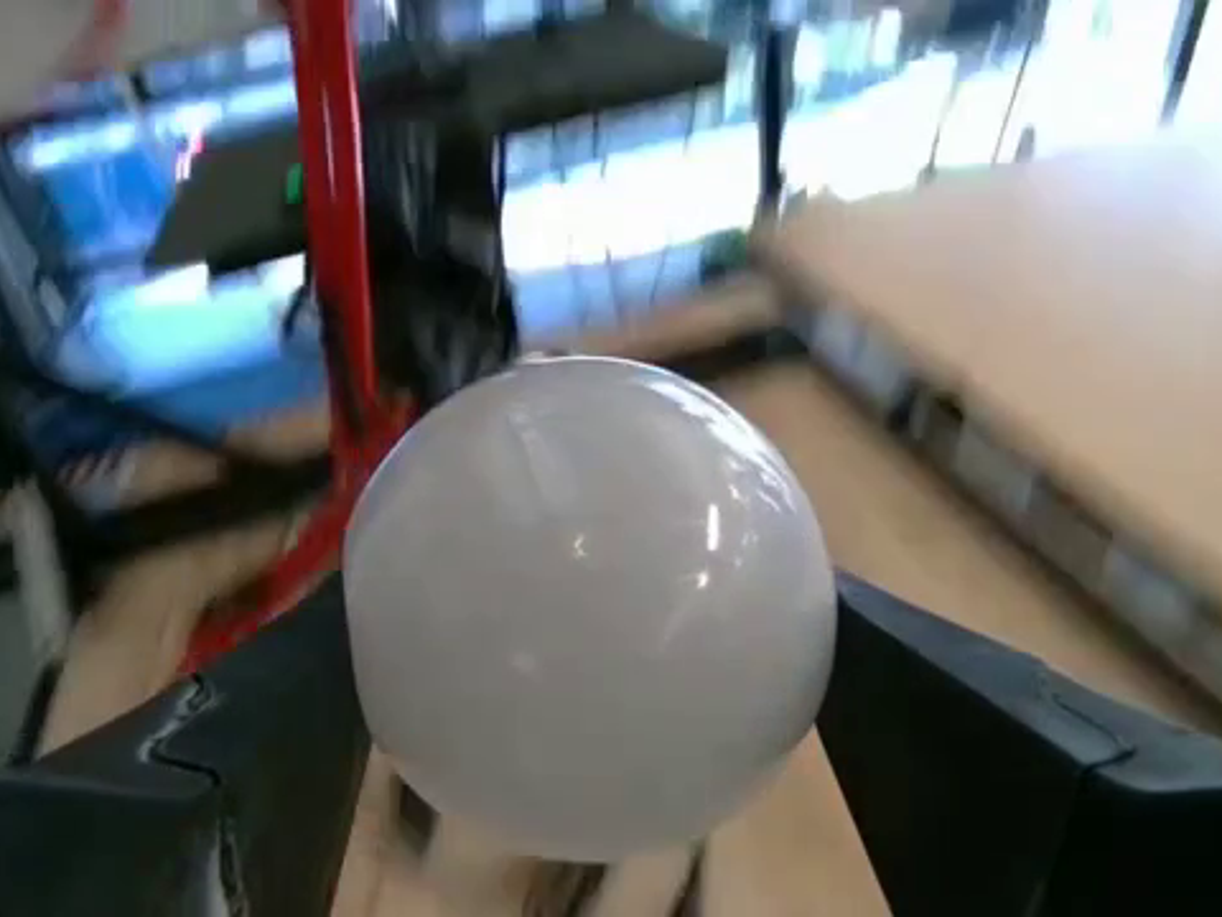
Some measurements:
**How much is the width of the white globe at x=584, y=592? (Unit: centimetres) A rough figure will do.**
5 cm

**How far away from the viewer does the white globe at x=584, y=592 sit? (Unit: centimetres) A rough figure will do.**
8 cm

